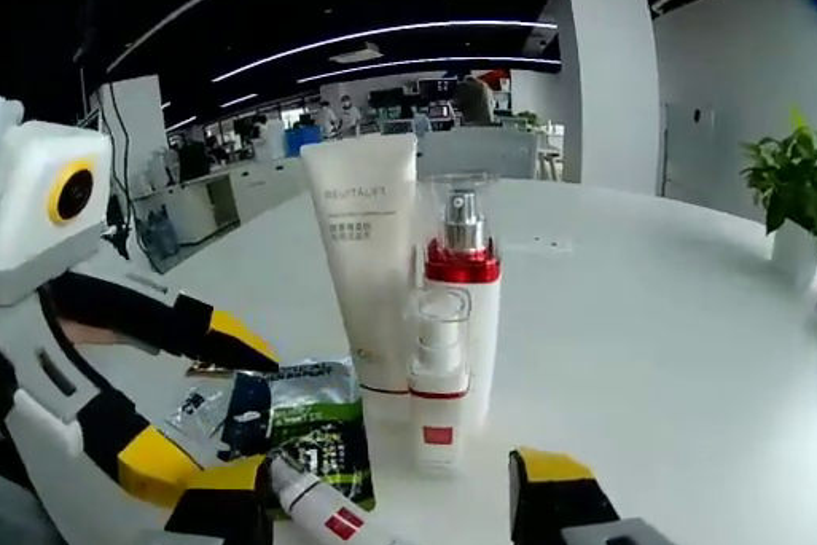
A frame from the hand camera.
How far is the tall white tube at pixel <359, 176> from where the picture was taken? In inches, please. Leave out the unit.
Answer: 6.1
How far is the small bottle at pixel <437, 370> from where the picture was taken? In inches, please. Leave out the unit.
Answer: 5.6
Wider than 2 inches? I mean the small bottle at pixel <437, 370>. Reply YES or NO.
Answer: NO
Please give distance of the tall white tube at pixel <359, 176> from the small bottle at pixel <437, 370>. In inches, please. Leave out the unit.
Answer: 3.9
